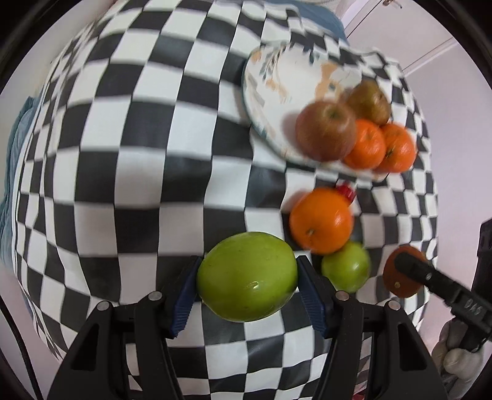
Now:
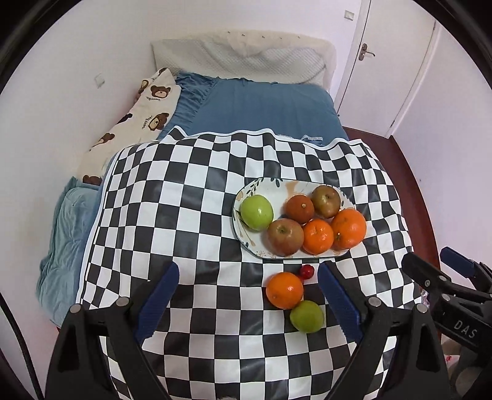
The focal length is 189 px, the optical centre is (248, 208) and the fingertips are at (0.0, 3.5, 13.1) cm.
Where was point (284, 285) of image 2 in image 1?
[330, 211]
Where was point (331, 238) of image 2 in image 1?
[383, 153]
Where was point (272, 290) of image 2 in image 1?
[307, 218]
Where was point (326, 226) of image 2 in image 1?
[378, 134]
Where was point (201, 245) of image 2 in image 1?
[177, 126]
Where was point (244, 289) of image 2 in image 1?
[253, 215]
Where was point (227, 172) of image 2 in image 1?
[235, 28]
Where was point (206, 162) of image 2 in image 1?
[203, 10]
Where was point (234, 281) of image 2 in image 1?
[235, 198]
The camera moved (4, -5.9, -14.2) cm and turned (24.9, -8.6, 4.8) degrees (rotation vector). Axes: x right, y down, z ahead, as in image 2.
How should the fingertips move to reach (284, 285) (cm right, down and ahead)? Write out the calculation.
Match in image 1: (330, 211)
Lens distortion: small
Corrected for the turn = (330, 211) rotated by (-24.9, 8.6, -4.8) degrees = (382, 294)
Parallax in x = 382 − 284 = 98 px
Pixels from centre = 382 − 248 = 134 px
Depth = (focal length × move right − pixels from centre × move ahead) / parallax = (189 × 4 − 134 × (-14.2)) / 98 = (756 − (-1902.8)) / 98 = 2658.8 / 98 = 27.1 cm
Right of the camera ≈ 5.5 cm
Down from the camera ≈ 11.8 cm
Offset = (right, down, depth) − fingertips = (5.5, 11.8, 27.1) − (0.0, 3.5, 13.1) = (5.5, 8.3, 14.0) cm
Would the fingertips close on that exact spot? no
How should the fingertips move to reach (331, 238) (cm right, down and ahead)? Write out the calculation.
Match in image 1: (383, 153)
Lens distortion: too large to triangulate
Estimated depth ≈ 31.4 cm
Right of the camera ≈ 15.0 cm
Down from the camera ≈ 5.4 cm
Offset = (right, down, depth) − fingertips = (15.0, 5.4, 31.4) − (0.0, 3.5, 13.1) = (15.0, 1.9, 18.3) cm
Would the fingertips close on that exact spot? no
